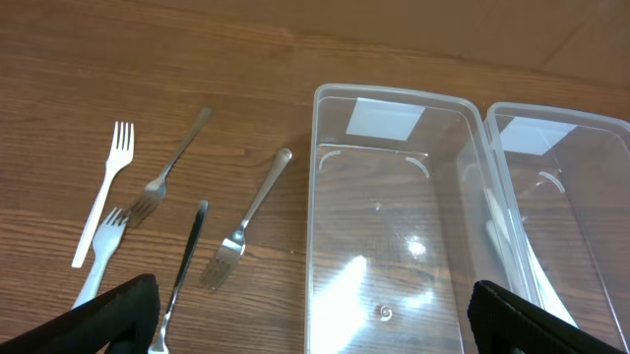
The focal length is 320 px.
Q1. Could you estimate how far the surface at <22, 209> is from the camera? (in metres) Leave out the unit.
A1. 0.337

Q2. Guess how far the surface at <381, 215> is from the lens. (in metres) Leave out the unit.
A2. 0.387

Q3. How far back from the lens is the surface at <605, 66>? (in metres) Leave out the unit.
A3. 0.541

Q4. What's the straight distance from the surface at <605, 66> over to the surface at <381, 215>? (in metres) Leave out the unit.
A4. 0.502

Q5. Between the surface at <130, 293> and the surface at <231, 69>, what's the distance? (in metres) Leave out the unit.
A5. 0.445

